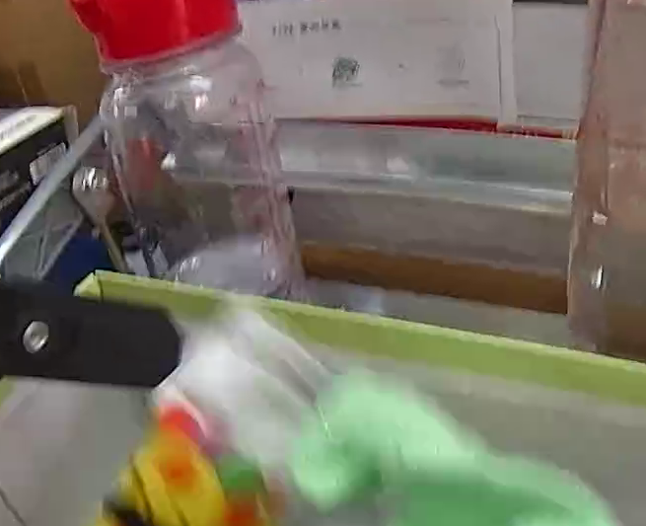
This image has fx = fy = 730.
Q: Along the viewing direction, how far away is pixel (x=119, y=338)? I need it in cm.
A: 13.7cm.
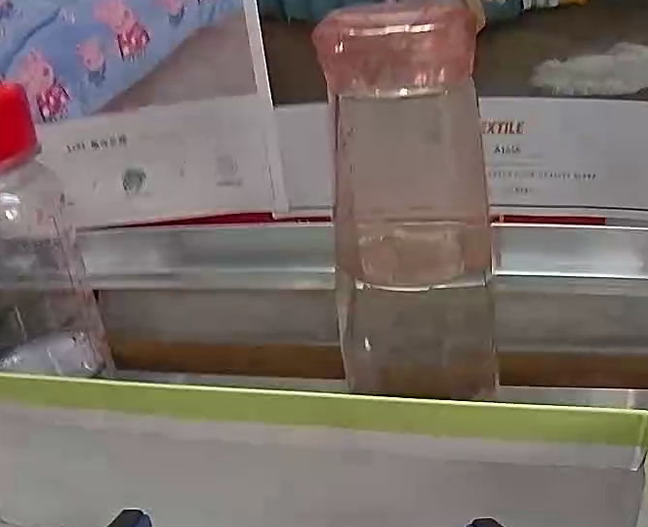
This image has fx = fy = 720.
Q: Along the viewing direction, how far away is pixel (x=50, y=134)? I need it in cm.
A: 37.5cm.
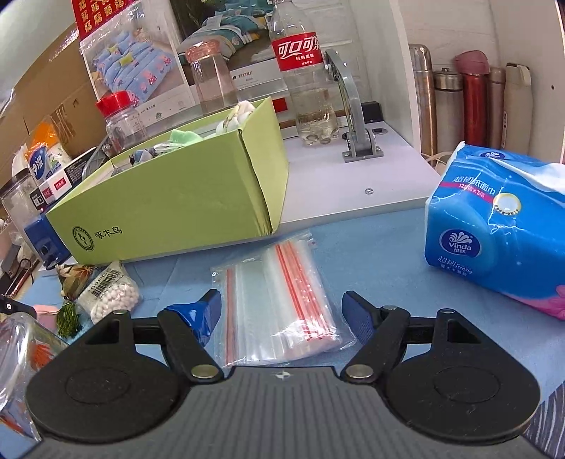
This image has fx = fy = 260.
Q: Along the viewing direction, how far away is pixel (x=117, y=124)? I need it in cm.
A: 34.5cm.
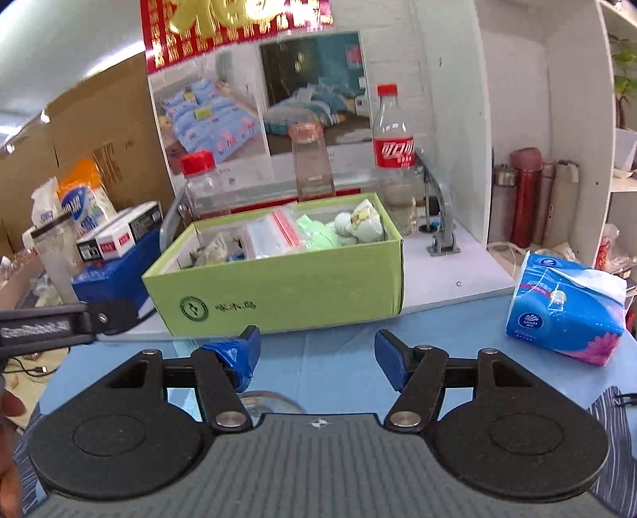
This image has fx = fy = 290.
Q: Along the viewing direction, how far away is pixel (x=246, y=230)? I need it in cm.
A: 36.4cm.
